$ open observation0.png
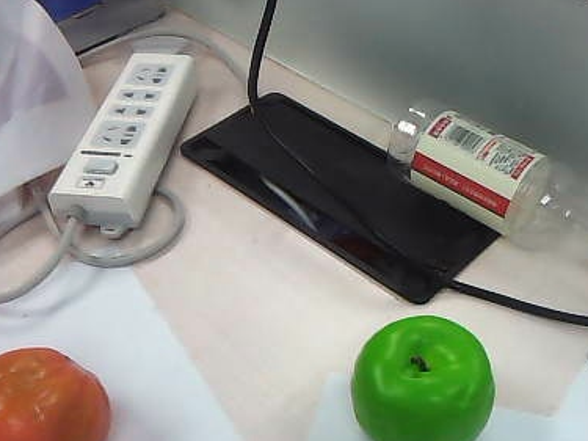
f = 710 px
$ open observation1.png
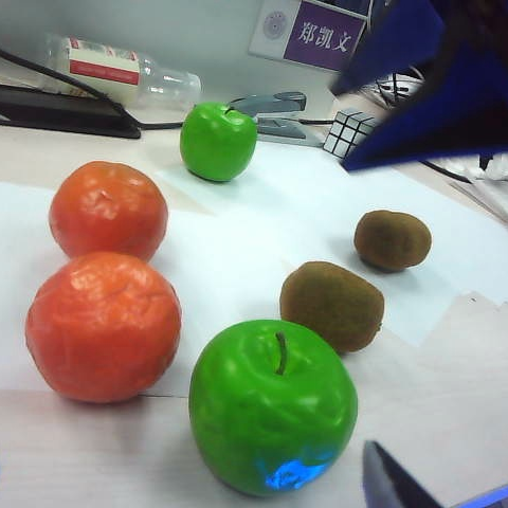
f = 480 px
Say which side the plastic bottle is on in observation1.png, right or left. left
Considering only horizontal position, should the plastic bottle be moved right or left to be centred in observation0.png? left
